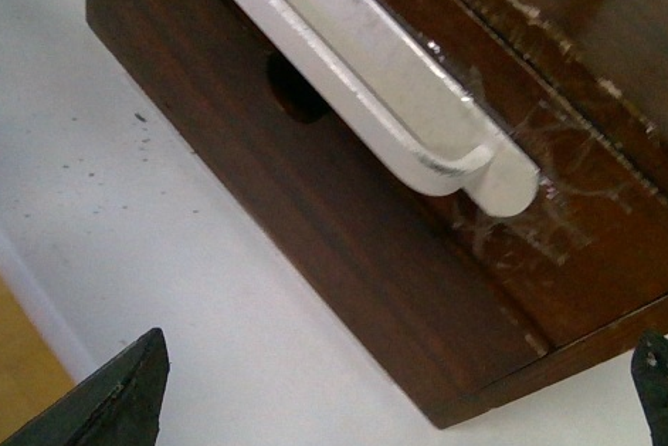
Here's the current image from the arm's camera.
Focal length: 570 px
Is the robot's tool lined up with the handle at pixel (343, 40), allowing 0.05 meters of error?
Yes.
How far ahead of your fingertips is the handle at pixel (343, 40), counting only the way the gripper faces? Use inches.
6.0 inches from the fingertips.
